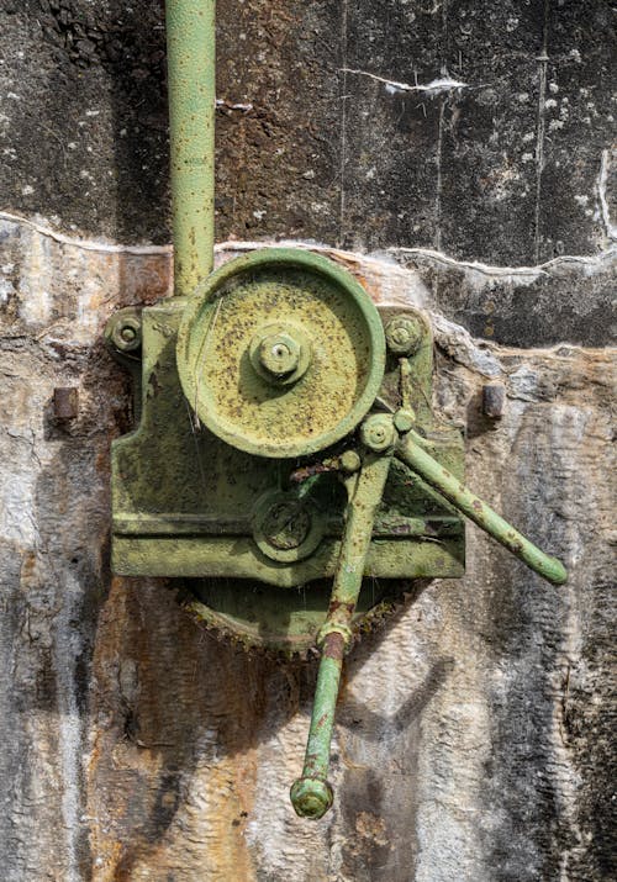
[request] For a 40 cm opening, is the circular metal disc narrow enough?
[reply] yes
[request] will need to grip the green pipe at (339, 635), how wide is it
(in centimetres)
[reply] 4 cm
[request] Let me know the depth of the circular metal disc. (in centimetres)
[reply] 183 cm
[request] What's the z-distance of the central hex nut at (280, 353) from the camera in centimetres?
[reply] 178 cm
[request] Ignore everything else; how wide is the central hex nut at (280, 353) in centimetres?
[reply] 7 cm
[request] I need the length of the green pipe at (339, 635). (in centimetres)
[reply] 44 cm
